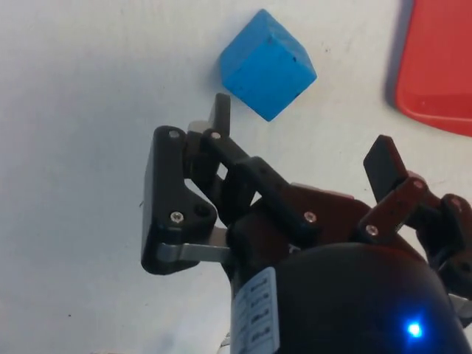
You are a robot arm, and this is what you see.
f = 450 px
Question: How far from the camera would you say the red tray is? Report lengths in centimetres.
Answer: About 37.2 cm.

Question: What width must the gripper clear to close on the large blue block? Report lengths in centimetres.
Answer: Best guess: 6.9 cm.

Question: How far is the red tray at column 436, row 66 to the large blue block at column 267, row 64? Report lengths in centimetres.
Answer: They're about 15.4 cm apart.

